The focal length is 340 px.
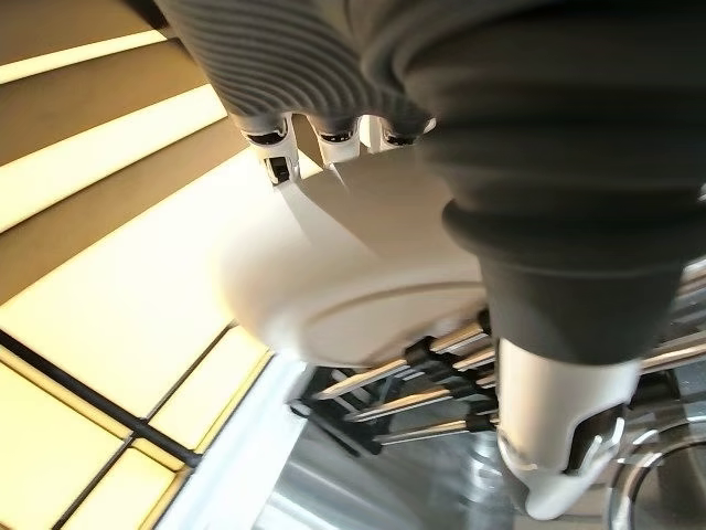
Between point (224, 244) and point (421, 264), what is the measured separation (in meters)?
0.079

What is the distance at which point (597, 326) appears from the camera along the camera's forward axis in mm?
62

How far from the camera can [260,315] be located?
137 millimetres

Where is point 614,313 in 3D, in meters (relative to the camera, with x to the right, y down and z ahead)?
(0.044, 0.005, 0.060)

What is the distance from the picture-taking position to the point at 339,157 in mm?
156

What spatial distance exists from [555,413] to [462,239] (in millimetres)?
49

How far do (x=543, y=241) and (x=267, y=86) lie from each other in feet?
0.252

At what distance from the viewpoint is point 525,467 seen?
100 mm

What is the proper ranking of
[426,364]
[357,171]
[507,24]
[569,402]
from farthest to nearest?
[426,364] > [357,171] > [569,402] > [507,24]

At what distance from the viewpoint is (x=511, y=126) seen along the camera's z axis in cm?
5.0

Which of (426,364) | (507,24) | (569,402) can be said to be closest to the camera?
(507,24)

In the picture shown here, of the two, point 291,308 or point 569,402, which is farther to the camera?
point 291,308

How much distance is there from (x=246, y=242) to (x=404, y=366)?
0.302 ft

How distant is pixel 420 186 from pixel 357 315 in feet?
0.178

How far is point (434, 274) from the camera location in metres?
0.107

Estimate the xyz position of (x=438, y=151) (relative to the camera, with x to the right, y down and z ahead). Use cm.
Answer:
(1.4, -2.4, 6.1)

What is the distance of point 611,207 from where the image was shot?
51 mm

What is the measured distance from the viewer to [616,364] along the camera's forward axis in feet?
0.226

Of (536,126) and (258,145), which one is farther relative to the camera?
(258,145)

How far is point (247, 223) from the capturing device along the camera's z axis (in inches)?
5.24

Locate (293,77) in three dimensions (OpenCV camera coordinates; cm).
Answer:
(-1.5, -4.8, 8.1)

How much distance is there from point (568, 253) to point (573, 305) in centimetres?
1.1

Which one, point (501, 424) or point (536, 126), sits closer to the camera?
point (536, 126)
